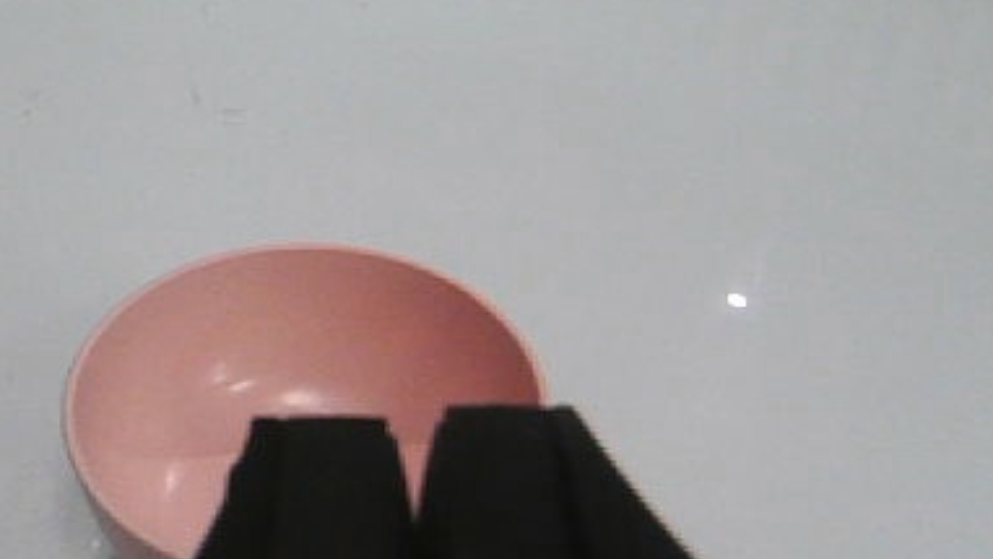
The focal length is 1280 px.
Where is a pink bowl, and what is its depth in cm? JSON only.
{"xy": [279, 331], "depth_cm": 41.0}
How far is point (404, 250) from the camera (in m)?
0.516
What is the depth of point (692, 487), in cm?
41.8
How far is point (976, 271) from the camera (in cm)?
53.4
